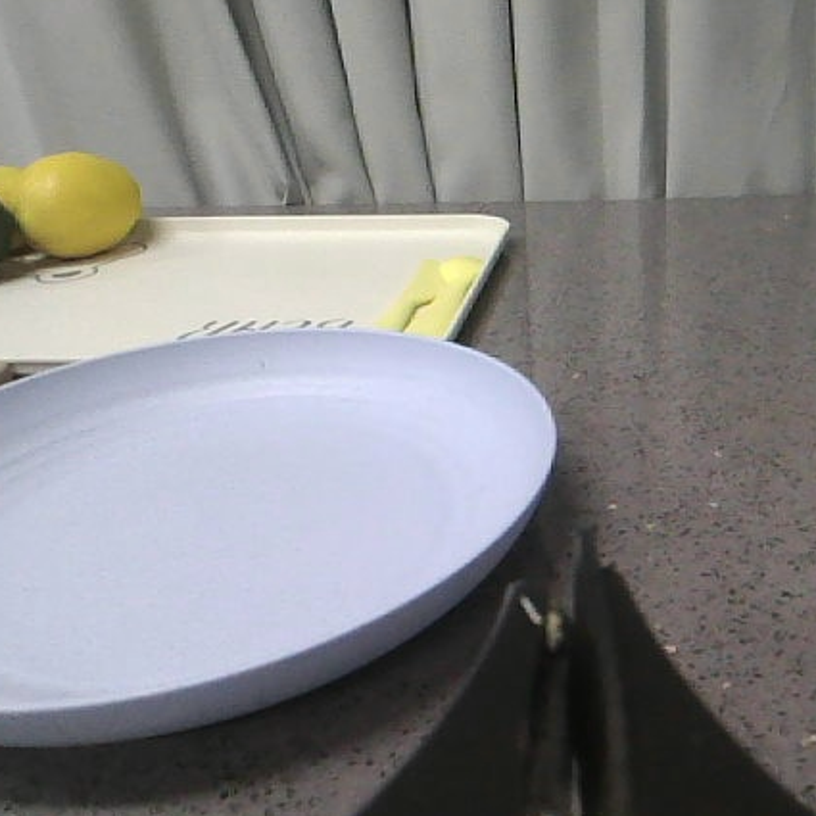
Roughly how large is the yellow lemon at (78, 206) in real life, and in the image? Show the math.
Real size: about 6.6 cm
Edge pixels: (78, 152), (78, 256)
Size in pixels = 256 - 152 = 104 px
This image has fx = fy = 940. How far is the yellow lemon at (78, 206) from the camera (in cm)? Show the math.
Distance = focal length * real size / size in pixels = 940 * 6.6 / 104 = 59.7 cm
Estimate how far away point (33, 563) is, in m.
0.295
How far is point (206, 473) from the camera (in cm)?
34.3
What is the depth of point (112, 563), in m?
0.293
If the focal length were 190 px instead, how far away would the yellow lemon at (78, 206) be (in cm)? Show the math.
Distance = focal length * real size / size in pixels = 190 * 6.6 / 104 = 12.1 cm
